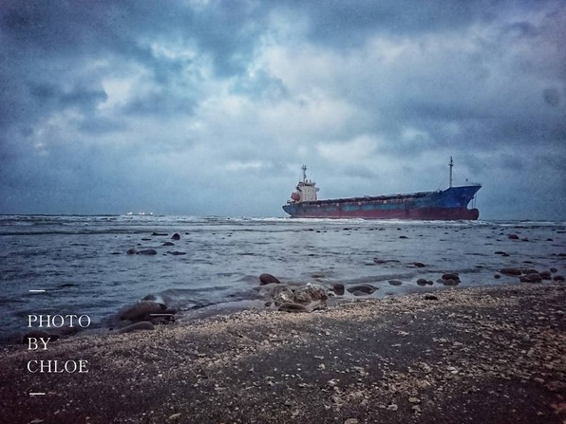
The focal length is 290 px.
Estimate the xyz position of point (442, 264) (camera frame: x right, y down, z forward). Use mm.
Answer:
(5880, 1946, 10862)

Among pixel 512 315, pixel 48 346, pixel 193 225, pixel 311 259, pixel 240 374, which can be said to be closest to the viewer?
pixel 240 374

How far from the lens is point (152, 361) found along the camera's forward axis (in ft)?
10.2

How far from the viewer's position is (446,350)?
335 centimetres

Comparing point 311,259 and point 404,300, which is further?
point 311,259

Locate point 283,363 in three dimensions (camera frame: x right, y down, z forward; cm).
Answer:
(0, 159, 306)

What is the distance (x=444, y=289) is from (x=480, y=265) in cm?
497

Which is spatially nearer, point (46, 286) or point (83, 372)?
point (83, 372)

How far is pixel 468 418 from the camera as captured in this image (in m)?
2.16

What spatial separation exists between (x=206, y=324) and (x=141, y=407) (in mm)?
2049

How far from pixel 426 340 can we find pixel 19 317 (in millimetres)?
6240

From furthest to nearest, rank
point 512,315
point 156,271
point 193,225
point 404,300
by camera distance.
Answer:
1. point 193,225
2. point 156,271
3. point 404,300
4. point 512,315

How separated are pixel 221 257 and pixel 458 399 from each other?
34.2 ft

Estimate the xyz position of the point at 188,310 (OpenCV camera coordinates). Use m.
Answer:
(-1.75, 1.84, 5.44)

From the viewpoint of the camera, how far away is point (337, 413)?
2236mm

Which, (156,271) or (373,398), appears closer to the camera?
(373,398)

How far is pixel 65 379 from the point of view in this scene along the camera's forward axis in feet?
8.97

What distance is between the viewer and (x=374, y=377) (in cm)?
276

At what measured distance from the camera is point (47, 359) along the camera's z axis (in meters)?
3.17

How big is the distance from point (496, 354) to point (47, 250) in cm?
1585

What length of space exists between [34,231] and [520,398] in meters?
29.6

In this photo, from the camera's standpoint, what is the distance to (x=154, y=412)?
2241 millimetres

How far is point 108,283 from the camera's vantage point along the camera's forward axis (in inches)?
288
